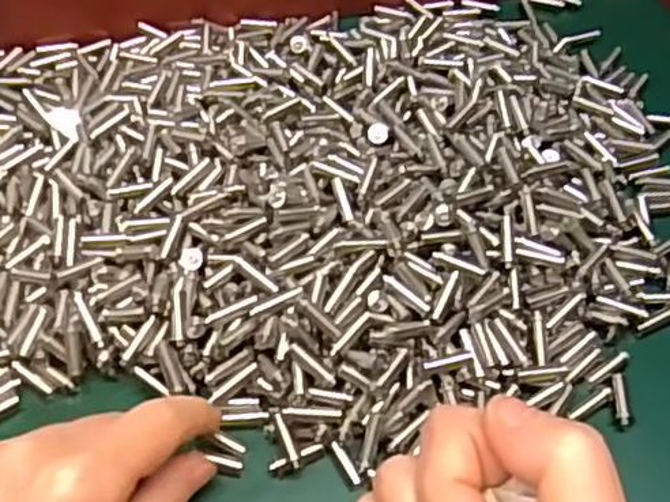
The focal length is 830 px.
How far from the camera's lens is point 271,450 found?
30.2cm

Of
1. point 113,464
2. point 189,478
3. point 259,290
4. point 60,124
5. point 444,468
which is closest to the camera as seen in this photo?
point 444,468

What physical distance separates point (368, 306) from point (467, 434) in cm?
10.2

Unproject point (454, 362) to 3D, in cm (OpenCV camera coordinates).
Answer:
(4.4, 4.1, 30.8)

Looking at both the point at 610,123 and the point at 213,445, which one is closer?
the point at 213,445

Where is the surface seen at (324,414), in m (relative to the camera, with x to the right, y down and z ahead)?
(-0.004, 0.058, 0.296)

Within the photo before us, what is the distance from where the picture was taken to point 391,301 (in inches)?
12.33

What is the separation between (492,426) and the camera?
209mm

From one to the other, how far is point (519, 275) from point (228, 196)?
120 millimetres

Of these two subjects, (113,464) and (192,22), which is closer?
(113,464)

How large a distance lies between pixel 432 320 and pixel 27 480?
5.92 inches

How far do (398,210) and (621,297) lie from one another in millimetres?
95

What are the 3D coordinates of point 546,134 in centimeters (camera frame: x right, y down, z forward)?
(9.3, -5.1, 36.3)

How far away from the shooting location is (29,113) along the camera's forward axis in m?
0.391

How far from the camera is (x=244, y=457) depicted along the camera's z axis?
299mm

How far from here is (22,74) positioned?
408 mm

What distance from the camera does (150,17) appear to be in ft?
1.396

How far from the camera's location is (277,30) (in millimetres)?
421

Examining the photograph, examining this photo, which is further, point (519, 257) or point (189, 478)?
point (519, 257)

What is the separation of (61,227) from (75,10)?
0.135 m

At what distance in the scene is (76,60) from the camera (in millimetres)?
410

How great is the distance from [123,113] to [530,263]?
19.3 centimetres

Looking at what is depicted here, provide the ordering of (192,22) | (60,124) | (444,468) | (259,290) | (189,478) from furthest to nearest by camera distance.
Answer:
1. (192,22)
2. (60,124)
3. (259,290)
4. (189,478)
5. (444,468)
